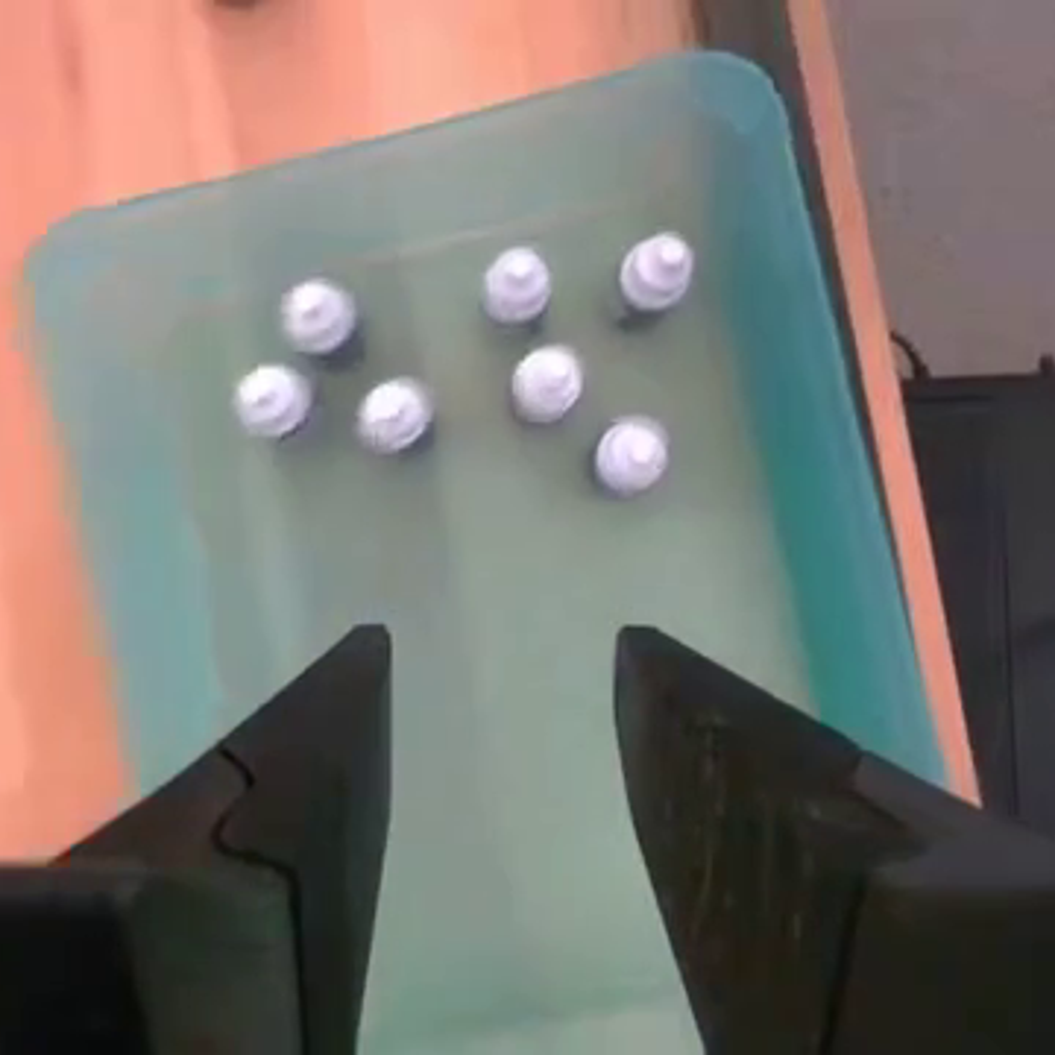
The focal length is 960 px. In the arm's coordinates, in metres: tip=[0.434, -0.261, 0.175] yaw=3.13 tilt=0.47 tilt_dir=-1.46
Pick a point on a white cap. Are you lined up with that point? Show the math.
White cap: at (546, 382)
Spot straight below the gripper: (467, 648)
Gap right in the image ≈ 0.020 m
Gap up in the image ≈ 0.068 m
Image right, in the arm's axes = (cos(yaw), sin(yaw)) = (cos(3.13), sin(3.13)) = (-1.000, 0.012)
Image up, in the arm's axes = (-sin(yaw), cos(yaw)) = (-0.012, -1.000)
Move = gap right × image right + gap up × image up = 0.020 × (-1.000, 0.012) + 0.068 × (-0.012, -1.000) = (-0.021, -0.068) m
Goal = tip + move = (0.434, -0.261) + (-0.021, -0.068) = (0.413, -0.329) m
Length of the move = √((-0.021)² + (-0.068)²) = 0.071 m
Lined up (within 0.02 m)? 0.071 ≥ 0.02, so no
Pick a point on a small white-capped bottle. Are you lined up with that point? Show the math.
Small white-capped bottle: at (271, 400)
Spot straight below the gripper: (467, 648)
Gap right in the image ≈ -0.051 m
Gap up in the image ≈ 0.065 m
Image right, in the arm's axes = (cos(yaw), sin(yaw)) = (cos(3.13), sin(3.13)) = (-1.000, 0.012)
Image up, in the arm's axes = (-sin(yaw), cos(yaw)) = (-0.012, -1.000)
Move = gap right × image right + gap up × image up = -0.051 × (-1.000, 0.012) + 0.065 × (-0.012, -1.000) = (0.050, -0.066) m
Goal = tip + move = (0.434, -0.261) + (0.050, -0.066) = (0.484, -0.327) m
Length of the move = √(0.050² + (-0.066)²) = 0.083 m
Lined up (within 0.02 m)? 0.083 ≥ 0.02, so no
